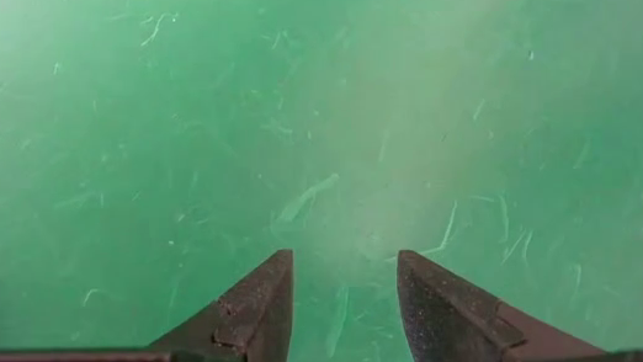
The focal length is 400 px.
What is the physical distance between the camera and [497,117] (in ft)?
0.704

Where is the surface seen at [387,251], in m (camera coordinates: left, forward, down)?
(-0.032, 0.192, 0.034)

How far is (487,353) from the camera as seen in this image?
0.062 m

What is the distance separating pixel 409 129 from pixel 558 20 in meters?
0.114

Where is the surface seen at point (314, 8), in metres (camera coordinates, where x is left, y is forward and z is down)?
(0.004, 0.210, -0.090)

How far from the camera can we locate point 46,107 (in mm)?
181

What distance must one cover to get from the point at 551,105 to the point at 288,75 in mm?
143

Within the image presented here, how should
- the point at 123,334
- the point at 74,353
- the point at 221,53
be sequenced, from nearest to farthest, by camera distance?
the point at 74,353
the point at 123,334
the point at 221,53

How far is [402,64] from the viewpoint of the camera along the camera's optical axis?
0.212 metres

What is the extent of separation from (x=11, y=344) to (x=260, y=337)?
160 mm

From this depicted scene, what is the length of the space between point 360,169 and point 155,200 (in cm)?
9.8

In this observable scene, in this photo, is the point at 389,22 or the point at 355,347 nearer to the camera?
the point at 355,347

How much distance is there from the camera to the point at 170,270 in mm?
176

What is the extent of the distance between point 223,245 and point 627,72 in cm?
24.4

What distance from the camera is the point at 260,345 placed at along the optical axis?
0.215 feet

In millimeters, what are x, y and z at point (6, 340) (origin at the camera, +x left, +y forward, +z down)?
(133, 161, 68)

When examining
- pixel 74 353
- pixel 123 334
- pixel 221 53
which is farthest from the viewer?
pixel 221 53

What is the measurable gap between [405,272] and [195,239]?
0.374ft

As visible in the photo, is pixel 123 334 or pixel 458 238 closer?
pixel 123 334

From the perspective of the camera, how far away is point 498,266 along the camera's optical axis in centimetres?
19.9

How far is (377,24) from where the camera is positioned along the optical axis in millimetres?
214

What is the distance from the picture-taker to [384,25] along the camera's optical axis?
215 mm
